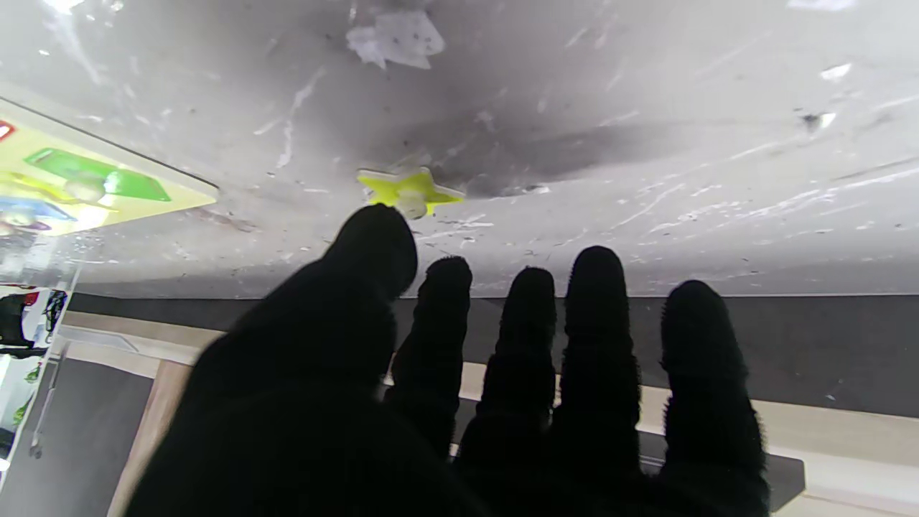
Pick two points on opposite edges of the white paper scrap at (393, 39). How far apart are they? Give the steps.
Actual size ≈ 2.3 cm
Edge pixels: (346, 39), (443, 39)
Size in the image = 443 - 346 = 97 px
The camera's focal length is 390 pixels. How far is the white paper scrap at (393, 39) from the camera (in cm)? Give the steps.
Depth = focal length · actual size / size in the image = 390 · 2.3 / 97 = 9.2 cm
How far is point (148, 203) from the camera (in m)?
0.202
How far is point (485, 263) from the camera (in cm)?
29.9
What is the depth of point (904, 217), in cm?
16.2
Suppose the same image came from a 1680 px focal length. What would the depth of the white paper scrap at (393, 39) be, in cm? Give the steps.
Depth = focal length · actual size / size in the image = 1680 · 2.3 / 97 = 39.8 cm
